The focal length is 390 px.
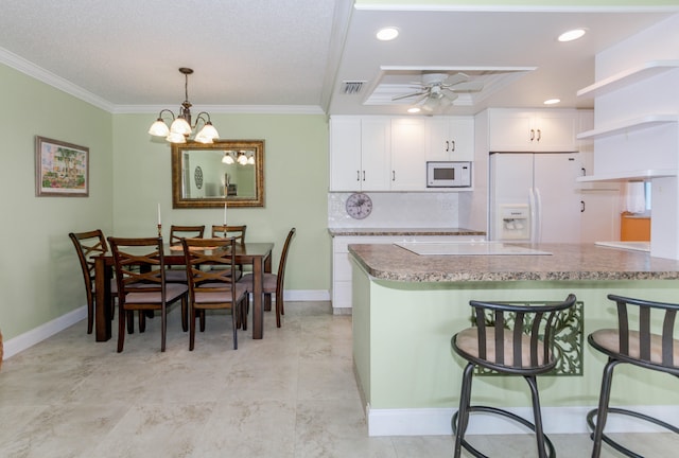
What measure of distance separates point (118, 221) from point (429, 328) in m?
4.11

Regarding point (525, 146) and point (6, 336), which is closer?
point (6, 336)

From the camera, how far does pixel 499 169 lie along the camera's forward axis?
12.9 ft

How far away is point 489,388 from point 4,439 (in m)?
2.50

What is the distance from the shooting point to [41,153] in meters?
3.39

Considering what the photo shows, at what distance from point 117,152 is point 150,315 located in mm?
1984

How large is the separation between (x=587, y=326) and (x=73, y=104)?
468cm

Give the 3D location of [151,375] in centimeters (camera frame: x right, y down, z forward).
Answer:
(-131, 102, 271)

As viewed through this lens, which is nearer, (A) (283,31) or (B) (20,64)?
(A) (283,31)

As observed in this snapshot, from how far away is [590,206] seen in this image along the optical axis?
3961mm

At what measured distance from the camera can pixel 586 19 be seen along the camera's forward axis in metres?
2.12

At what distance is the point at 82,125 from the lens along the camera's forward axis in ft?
13.1

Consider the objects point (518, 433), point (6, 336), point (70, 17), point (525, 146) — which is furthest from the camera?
point (525, 146)

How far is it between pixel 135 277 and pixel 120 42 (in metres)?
1.78

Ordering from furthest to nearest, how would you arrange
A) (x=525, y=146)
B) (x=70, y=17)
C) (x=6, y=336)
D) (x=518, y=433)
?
(x=525, y=146) → (x=6, y=336) → (x=70, y=17) → (x=518, y=433)

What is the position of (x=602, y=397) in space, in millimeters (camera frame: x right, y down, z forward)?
(1090, 698, 1612)

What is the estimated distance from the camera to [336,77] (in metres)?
3.15

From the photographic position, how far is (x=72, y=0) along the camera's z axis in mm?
2291

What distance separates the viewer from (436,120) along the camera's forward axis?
437 centimetres

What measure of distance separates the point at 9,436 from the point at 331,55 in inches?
122

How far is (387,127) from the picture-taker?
434 centimetres

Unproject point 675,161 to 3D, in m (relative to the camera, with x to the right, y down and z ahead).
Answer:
(1.79, -0.36, 2.07)

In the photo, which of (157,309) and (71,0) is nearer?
(71,0)
